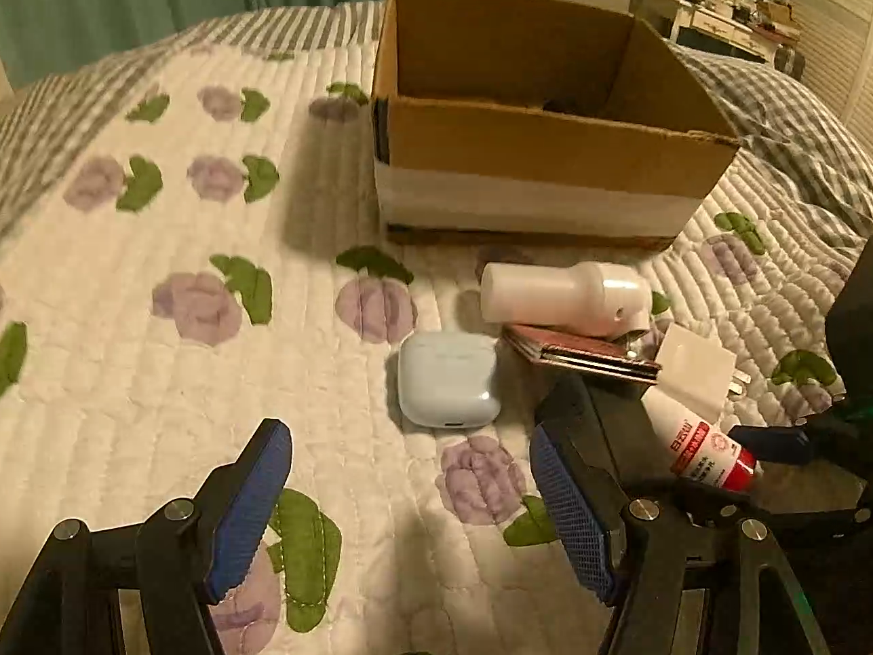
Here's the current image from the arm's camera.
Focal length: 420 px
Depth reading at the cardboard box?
Estimated at 18.5 cm.
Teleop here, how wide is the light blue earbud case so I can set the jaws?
About 4.5 cm across.
